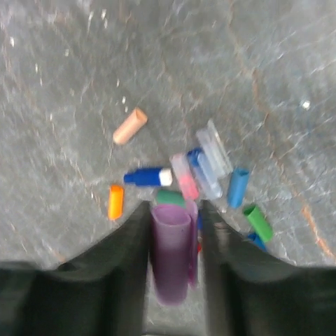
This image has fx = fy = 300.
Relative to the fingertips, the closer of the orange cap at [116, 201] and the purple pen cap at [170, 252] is the purple pen cap.
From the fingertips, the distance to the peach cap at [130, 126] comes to 10.4 cm.
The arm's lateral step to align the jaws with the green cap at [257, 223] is 6.5 cm to the right.
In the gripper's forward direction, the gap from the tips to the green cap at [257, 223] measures 3.9 cm.
